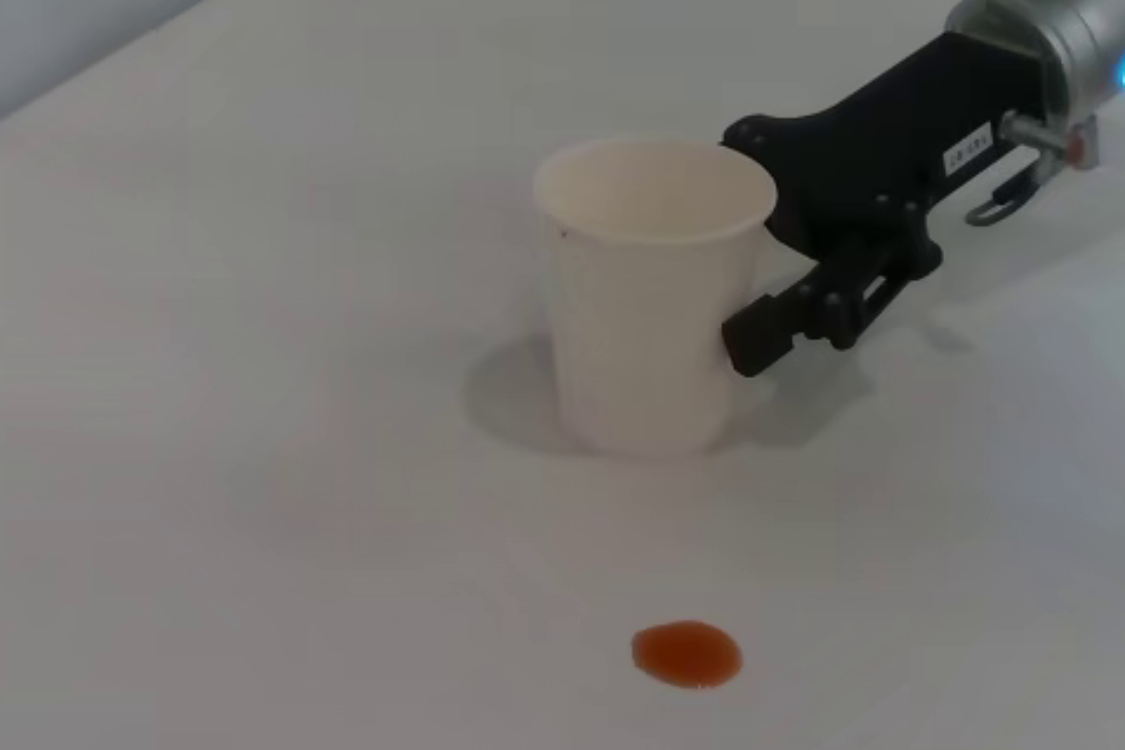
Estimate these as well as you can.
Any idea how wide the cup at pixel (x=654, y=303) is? 0.060 m
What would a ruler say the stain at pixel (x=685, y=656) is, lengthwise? 0.028 m
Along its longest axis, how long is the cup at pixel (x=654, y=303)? 0.099 m
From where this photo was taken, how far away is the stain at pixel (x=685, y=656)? 0.365 m
